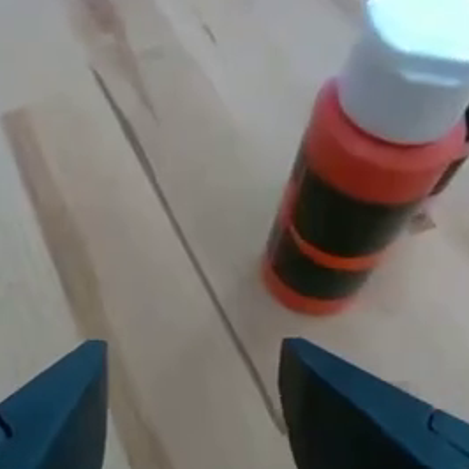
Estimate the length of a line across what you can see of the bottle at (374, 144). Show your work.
Real span ≈ 3.2 cm
Edges: (312, 113), (440, 177)
Apparent span = √((440 − 312)² + (177 − 113)²) = 143 px
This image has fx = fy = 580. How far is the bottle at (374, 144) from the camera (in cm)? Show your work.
Distance = focal length × real span / apparent span = 580 × 3.2 / 143 = 13.0 cm
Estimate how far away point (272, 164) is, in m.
0.22
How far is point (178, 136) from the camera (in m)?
0.22
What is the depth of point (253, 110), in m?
0.23
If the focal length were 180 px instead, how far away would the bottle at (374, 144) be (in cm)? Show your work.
Distance = focal length × real span / apparent span = 180 × 3.2 / 143 = 4.0 cm
